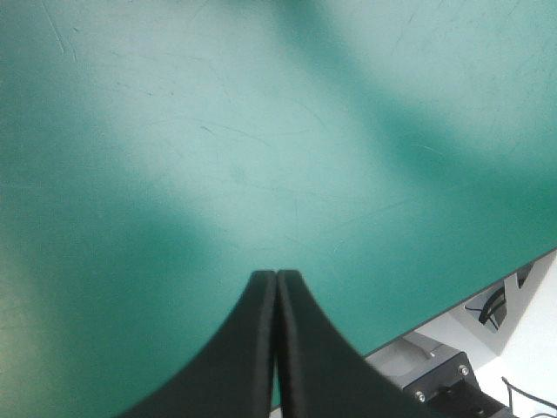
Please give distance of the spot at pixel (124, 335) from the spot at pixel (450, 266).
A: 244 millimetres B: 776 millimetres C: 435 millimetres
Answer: A
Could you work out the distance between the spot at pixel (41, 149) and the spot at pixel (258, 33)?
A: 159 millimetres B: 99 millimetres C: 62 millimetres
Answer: A
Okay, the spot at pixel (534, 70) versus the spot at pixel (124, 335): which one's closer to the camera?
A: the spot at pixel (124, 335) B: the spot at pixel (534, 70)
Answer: A
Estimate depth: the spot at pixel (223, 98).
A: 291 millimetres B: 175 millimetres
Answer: A
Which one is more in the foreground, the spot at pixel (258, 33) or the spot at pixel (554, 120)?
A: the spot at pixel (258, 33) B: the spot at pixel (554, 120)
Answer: A
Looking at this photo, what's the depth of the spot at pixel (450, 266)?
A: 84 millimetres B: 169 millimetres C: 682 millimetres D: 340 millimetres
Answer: D
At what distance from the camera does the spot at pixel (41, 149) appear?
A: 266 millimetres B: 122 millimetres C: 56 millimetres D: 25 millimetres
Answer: A
